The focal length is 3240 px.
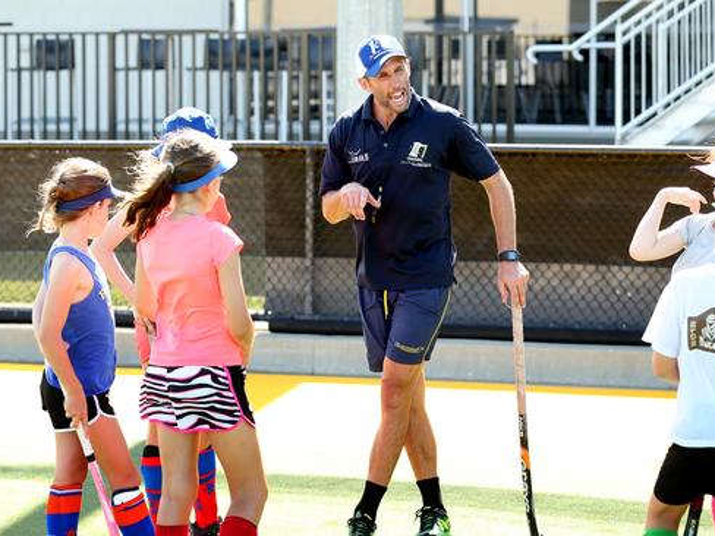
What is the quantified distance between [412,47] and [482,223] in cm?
1138

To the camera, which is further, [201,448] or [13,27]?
[13,27]

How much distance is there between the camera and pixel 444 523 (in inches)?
517

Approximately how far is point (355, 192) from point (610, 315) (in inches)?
388

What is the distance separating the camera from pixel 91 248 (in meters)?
12.5

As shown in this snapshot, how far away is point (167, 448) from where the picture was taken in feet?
34.7

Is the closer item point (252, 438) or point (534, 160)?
point (252, 438)

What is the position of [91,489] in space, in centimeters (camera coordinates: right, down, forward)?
(-121, 101, 1481)

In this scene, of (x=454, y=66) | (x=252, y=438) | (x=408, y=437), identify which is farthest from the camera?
(x=454, y=66)

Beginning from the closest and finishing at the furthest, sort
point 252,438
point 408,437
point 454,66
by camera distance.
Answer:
point 252,438, point 408,437, point 454,66

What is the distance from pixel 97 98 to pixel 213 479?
828 inches

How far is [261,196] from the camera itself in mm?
24159

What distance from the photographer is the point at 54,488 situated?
1144 cm

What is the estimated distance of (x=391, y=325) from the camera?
12882 mm

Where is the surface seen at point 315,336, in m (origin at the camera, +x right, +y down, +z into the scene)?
(-0.29, 0.47, 22.31)

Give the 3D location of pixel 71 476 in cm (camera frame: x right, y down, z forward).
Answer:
(-101, 73, 1139)

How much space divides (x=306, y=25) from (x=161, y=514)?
96.7ft

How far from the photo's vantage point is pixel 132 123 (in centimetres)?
3766

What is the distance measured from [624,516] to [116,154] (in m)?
11.2

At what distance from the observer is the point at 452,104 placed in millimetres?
35091

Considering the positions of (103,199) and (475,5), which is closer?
(103,199)

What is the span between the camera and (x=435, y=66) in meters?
32.2

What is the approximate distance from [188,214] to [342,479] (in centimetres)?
506
